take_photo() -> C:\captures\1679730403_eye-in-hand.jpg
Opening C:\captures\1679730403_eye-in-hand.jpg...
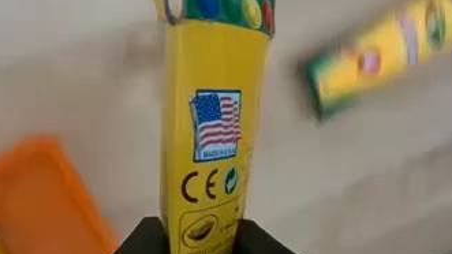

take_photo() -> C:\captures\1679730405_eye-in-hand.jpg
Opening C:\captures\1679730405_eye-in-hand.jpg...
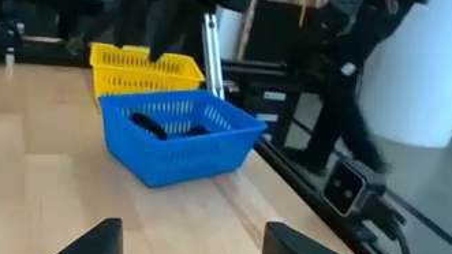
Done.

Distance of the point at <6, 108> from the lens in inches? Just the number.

20.0

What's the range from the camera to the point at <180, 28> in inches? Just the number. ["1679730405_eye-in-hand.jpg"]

18.7

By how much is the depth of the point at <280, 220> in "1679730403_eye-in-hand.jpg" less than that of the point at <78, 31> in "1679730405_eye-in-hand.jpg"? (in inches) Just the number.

15.4

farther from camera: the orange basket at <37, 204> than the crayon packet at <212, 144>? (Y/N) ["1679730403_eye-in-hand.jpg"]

Y.

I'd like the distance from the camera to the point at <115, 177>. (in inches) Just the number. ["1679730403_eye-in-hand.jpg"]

10.1

